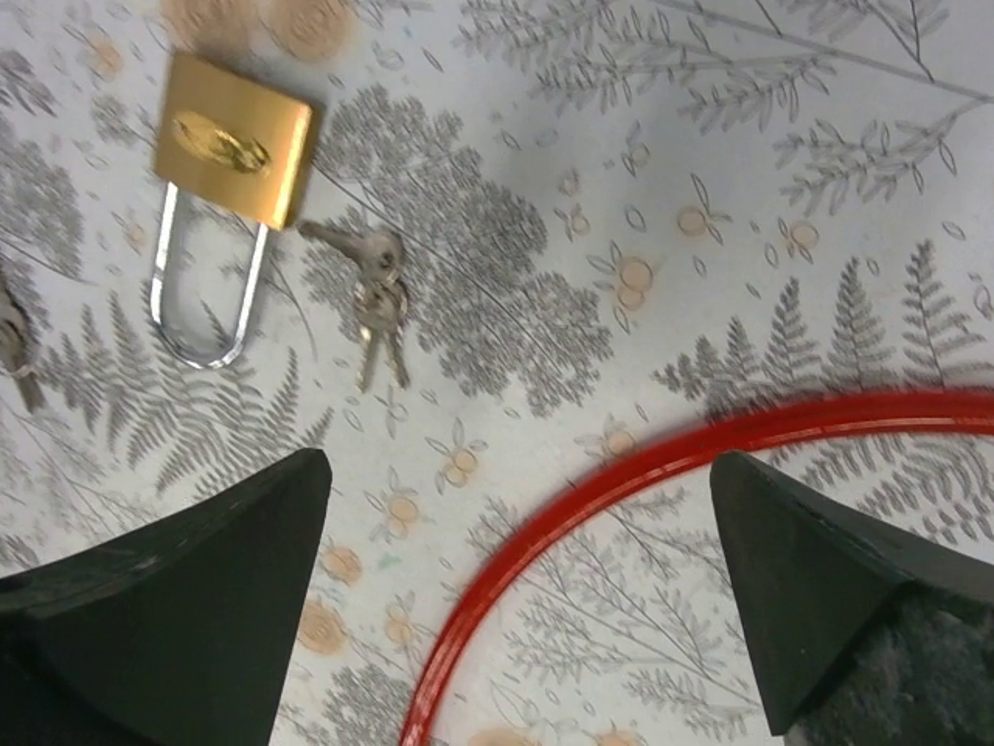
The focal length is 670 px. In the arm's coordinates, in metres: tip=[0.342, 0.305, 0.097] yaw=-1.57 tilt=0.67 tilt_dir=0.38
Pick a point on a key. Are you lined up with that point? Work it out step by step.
Key: pixel (6, 333)
Spot straight below the gripper: (597, 368)
Error right in the image: about -0.273 m
Error up in the image: about 0.001 m
Image right, in the arm's axes = (cos(yaw), sin(yaw)) = (cos(-1.57), sin(-1.57)) = (0.001, -1.000)
Image up, in the arm's axes = (-sin(yaw), cos(yaw)) = (1.000, 0.001)
Move = error right * image right + error up * image up = -0.273 * (0.001, -1.000) + 0.001 * (1.000, 0.001) = (0.001, 0.273) m
New position = tip + move = (0.342, 0.305) + (0.001, 0.273) = (0.343, 0.578) m
Length of the move = sqrt(0.001^2 + 0.273^2) = 0.273 m
Lined up (within 0.02 m)? 0.273 >= 0.02, so no
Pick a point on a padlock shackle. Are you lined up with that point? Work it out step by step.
Padlock shackle: pixel (204, 361)
Spot straight below the gripper: (597, 368)
Error right in the image: about -0.165 m
Error up in the image: about -0.006 m
Image right, in the arm's axes = (cos(yaw), sin(yaw)) = (cos(-1.57), sin(-1.57)) = (0.001, -1.000)
Image up, in the arm's axes = (-sin(yaw), cos(yaw)) = (1.000, 0.001)
Move = error right * image right + error up * image up = -0.165 * (0.001, -1.000) + (-0.006) * (1.000, 0.001) = (-0.006, 0.165) m
New position = tip + move = (0.342, 0.305) + (-0.006, 0.165) = (0.336, 0.470) m
Length of the move = sqrt((-0.006)^2 + 0.165^2) = 0.165 m
Lined up (within 0.02 m)? 0.165 >= 0.02, so no
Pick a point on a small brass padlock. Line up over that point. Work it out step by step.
Small brass padlock: pixel (235, 139)
Spot straight below the gripper: (597, 368)
Error right in the image: about -0.126 m
Error up in the image: about 0.079 m
Image right, in the arm's axes = (cos(yaw), sin(yaw)) = (cos(-1.57), sin(-1.57)) = (0.001, -1.000)
Image up, in the arm's axes = (-sin(yaw), cos(yaw)) = (1.000, 0.001)
Move = error right * image right + error up * image up = -0.126 * (0.001, -1.000) + 0.079 * (1.000, 0.001) = (0.079, 0.126) m
New position = tip + move = (0.342, 0.305) + (0.079, 0.126) = (0.421, 0.431) m
Length of the move = sqrt(0.079^2 + 0.126^2) = 0.149 m
Lined up to begin with (within 0.02 m)? 0.149 >= 0.02, so no
